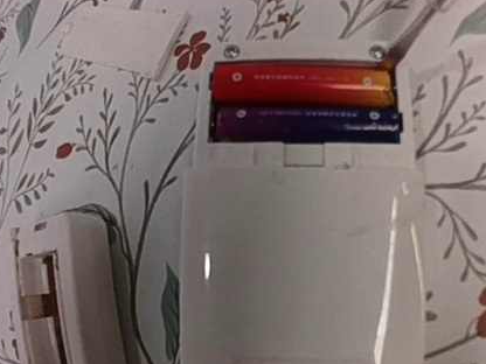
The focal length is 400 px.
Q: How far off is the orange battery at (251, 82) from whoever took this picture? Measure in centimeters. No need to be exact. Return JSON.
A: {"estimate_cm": 9}
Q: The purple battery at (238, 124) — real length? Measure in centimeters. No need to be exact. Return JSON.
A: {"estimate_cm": 4}
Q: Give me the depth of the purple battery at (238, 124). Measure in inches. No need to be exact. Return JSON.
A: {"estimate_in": 3}
